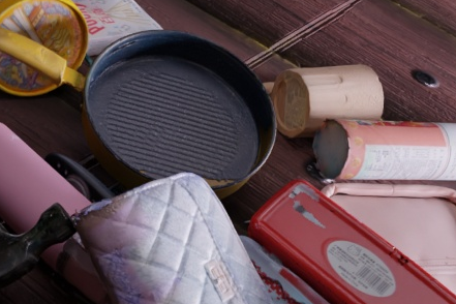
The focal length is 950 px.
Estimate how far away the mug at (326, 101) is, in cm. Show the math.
Edges: (273, 109), (381, 83)
True size ≈ 13.2 cm
Size in the image = √((381 - 273)² + (109 - 83)²) = 111 px
Distance from the camera = focal length · true size / size in the image = 950 · 13.2 / 111 = 113.0 cm
